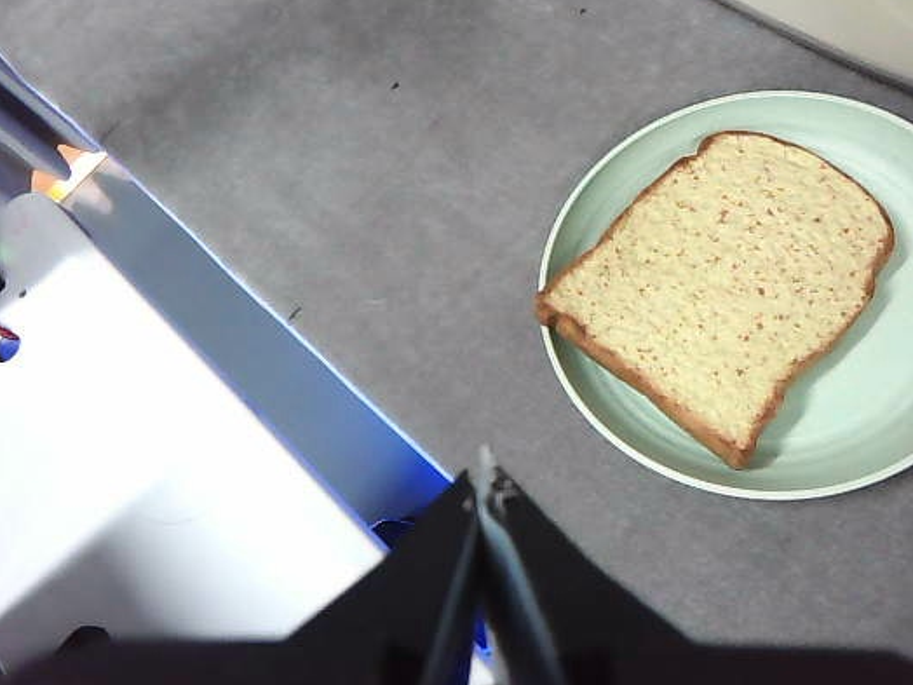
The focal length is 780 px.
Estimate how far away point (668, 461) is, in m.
0.348
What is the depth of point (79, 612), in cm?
40.4
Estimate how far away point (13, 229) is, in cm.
52.6
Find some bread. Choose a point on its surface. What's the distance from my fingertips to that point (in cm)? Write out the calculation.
Where the fingertips would meet: pixel (483, 488), depth ≈ 13.4 cm
Bread: pixel (739, 265), depth ≈ 35.2 cm
Ahead = object depth - fingertip depth = 35.2 - 13.4 = 21.8 cm
Right of the fingertips ≈ 11.4 cm
Down from the fingertips ≈ -5.8 cm
Total distance = sqrt(ahead^2 + right^2 + down^2) = sqrt(21.8^2 + 11.4^2 + (-5.8)^2) = 25.3 cm
